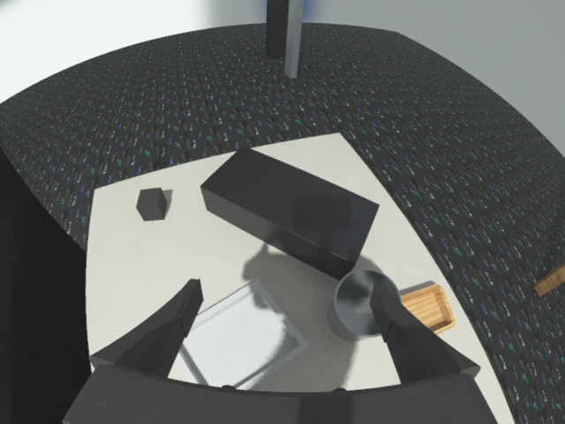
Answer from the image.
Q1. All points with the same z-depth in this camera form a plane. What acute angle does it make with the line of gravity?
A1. about 53 degrees

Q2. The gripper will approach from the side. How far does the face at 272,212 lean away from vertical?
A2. about 90 degrees

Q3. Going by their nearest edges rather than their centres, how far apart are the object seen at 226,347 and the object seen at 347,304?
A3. about 0.04 m

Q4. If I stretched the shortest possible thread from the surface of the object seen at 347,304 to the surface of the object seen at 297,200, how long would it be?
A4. about 0.01 m

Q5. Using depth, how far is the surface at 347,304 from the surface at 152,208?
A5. about 0.33 m

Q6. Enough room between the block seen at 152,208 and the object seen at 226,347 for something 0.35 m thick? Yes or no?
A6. no

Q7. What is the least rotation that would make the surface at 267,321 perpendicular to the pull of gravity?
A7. about 0 degrees

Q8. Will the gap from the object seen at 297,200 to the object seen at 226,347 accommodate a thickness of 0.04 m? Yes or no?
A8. yes

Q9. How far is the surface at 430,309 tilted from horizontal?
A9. about 0 degrees

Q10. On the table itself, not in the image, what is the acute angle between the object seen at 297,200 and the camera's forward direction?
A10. about 64 degrees

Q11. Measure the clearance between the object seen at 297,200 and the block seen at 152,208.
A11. about 0.07 m

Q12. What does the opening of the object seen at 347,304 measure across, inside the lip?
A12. about 0.08 m

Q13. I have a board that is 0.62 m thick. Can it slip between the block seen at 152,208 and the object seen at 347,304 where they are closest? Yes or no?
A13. no

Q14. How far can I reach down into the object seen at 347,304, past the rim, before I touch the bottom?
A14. about 0.06 m

